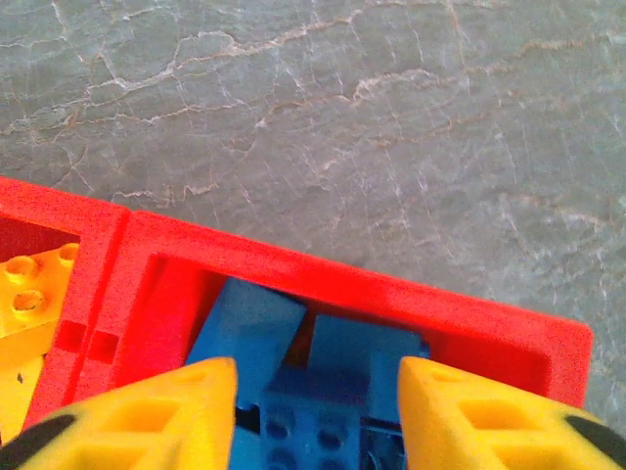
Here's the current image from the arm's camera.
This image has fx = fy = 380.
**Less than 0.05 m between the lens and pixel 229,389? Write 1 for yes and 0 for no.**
0

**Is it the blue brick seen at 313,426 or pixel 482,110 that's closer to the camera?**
the blue brick seen at 313,426

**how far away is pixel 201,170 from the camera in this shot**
~0.182 m

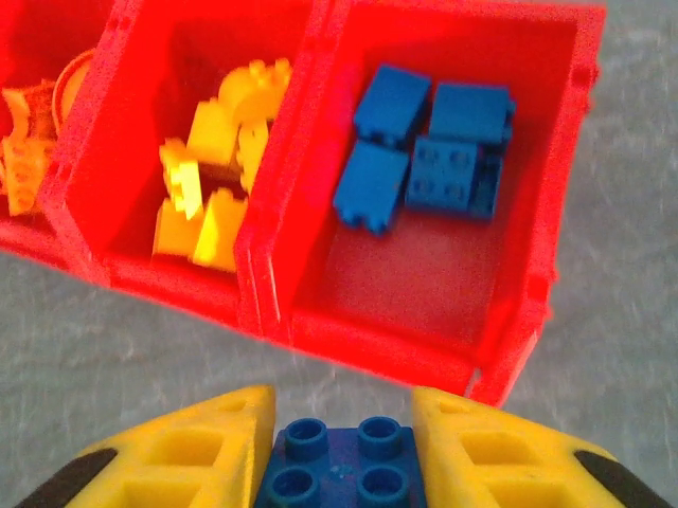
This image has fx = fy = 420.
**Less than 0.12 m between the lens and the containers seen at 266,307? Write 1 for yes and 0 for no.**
0

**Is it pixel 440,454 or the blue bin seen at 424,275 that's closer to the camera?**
pixel 440,454

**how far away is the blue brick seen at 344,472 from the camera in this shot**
~0.081 m

